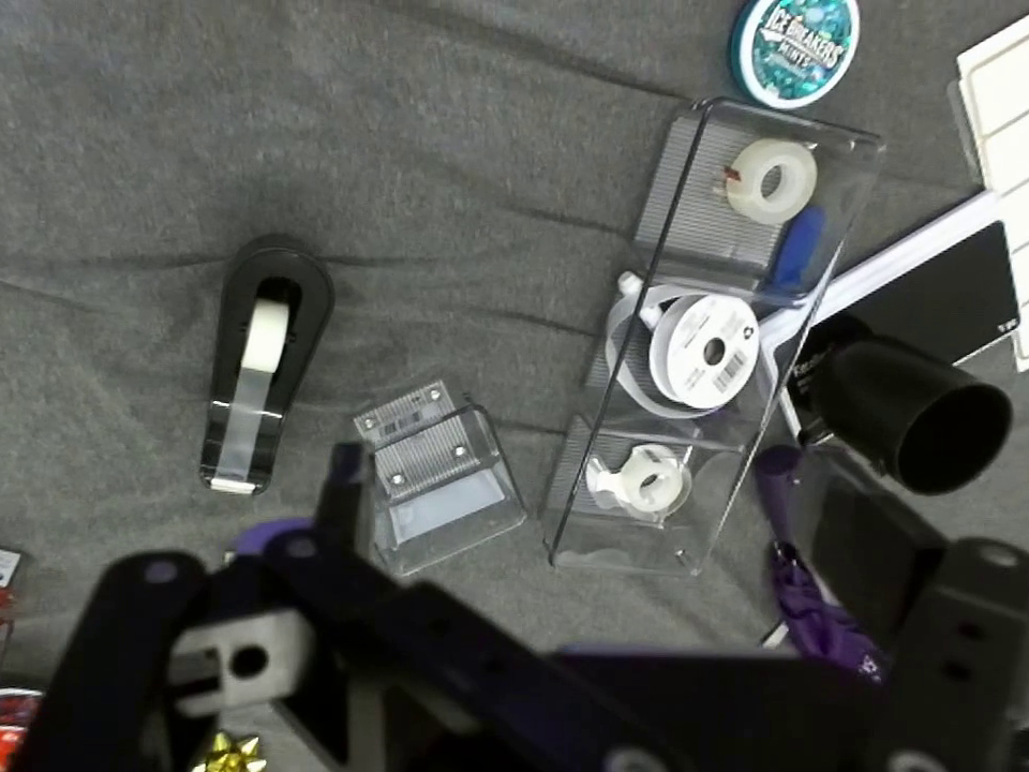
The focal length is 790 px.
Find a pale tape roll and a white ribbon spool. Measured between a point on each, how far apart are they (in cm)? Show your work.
Pale tape roll: at (744, 183), depth ≈ 53.5 cm
White ribbon spool: at (691, 339), depth ≈ 56.0 cm
Gap across the image ≈ 10.8 cm
Depth gap = 56.0 − 53.5 = 2.5 cm
Distance = √(gap across the image² + depth gap²) = √(10.8² + 2.5²) = 11.1 cm
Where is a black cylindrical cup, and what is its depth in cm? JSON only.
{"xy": [884, 387], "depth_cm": 52.8}
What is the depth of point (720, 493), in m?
0.644
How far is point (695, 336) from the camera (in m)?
0.560
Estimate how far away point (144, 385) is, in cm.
53.0
